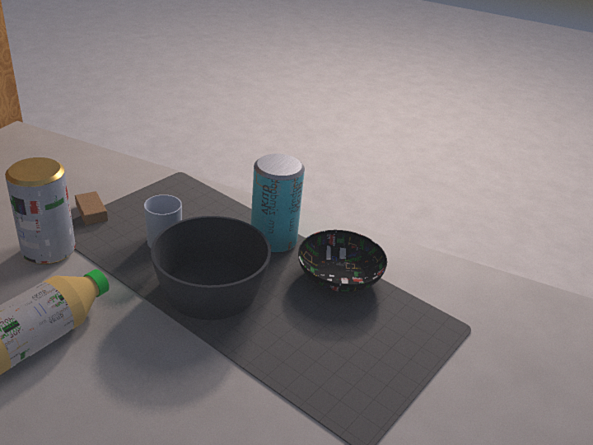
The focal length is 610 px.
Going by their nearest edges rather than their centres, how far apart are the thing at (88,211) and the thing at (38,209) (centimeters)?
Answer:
~3.5 cm.
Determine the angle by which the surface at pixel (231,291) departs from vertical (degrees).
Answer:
~8 degrees.
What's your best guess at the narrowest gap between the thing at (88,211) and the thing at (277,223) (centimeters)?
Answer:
~20.2 cm.
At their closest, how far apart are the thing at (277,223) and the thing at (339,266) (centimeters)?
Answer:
~2.3 cm.
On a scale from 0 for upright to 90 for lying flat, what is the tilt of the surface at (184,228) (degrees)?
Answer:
~8 degrees.
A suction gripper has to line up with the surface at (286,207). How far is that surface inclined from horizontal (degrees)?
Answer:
~90 degrees.
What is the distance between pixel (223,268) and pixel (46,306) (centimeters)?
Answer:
~23.0 cm.
